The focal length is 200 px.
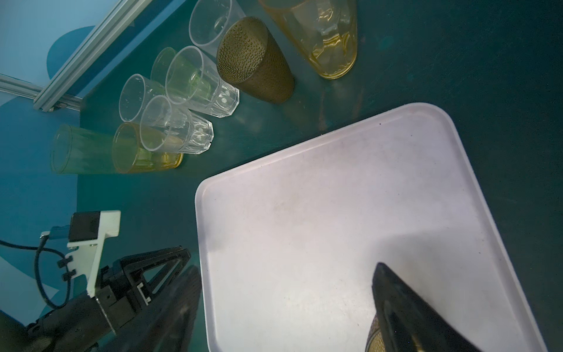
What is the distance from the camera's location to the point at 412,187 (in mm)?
221

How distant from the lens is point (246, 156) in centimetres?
33.0

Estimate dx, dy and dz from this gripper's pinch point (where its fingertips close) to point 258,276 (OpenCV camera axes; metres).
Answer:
(-0.034, 0.100, 0.198)

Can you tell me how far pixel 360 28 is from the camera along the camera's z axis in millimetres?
268

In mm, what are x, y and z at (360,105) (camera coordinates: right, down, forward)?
(103, -76, 257)

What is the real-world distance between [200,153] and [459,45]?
0.400 meters

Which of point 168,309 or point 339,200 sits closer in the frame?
point 168,309

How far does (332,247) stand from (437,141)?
0.538 ft

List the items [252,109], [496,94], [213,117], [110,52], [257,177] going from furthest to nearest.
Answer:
1. [110,52]
2. [213,117]
3. [252,109]
4. [257,177]
5. [496,94]

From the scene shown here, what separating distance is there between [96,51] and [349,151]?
657 mm

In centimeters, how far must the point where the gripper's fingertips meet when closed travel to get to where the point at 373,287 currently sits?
4.6

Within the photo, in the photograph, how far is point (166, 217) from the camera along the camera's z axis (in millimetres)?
403

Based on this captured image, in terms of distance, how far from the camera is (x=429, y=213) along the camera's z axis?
0.211m

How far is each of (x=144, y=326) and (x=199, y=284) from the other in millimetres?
36

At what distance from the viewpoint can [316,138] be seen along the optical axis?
272mm

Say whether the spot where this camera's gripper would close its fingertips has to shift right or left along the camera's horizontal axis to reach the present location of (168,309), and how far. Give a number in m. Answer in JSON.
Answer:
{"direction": "left", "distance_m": 0.041}

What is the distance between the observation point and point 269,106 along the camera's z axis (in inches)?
12.62

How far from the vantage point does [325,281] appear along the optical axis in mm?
250

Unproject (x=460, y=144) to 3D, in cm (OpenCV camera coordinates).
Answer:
(18.5, -2.2, 20.3)

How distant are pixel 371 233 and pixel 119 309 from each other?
0.982ft

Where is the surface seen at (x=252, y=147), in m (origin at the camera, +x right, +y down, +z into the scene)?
(-0.047, -0.031, 0.327)

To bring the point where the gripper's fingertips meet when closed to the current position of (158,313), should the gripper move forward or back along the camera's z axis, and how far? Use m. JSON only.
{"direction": "back", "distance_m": 0.029}

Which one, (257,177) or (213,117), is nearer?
(257,177)

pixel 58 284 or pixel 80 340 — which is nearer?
pixel 80 340

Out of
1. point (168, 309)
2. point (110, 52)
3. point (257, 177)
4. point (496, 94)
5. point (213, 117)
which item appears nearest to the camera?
point (168, 309)

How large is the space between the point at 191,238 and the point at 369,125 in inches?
13.60

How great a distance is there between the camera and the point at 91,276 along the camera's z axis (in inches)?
8.68
